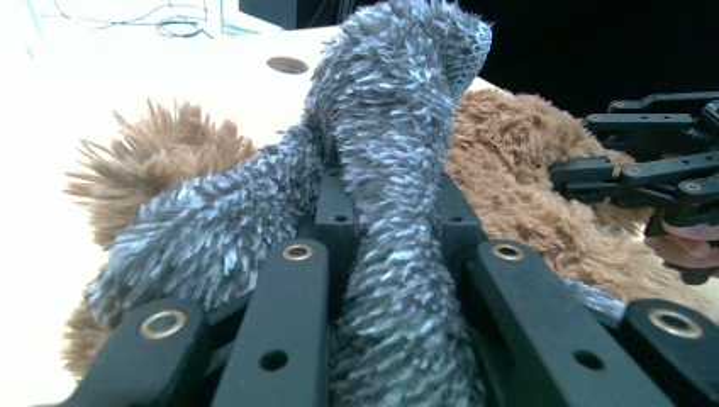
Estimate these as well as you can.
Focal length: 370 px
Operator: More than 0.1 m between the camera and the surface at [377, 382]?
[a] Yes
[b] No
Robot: [b]
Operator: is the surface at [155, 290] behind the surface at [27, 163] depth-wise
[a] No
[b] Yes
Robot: [a]
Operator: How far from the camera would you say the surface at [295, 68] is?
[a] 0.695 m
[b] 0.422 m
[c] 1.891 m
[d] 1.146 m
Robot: [b]
